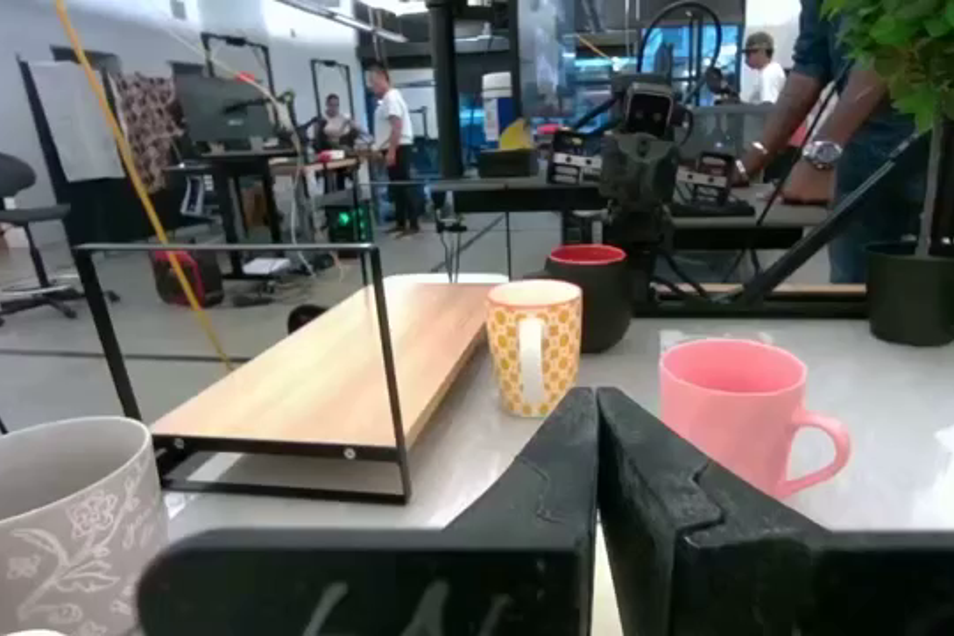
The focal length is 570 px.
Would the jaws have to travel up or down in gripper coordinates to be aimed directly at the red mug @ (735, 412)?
down
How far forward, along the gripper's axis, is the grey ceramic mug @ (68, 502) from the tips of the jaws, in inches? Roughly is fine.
5 inches
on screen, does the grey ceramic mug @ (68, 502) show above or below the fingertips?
below
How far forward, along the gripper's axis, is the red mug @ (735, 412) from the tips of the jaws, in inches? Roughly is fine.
8 inches
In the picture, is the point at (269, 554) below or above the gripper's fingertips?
below
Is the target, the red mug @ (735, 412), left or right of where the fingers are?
right
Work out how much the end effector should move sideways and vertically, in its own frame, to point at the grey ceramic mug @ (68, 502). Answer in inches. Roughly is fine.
9 inches to the left, then 4 inches down
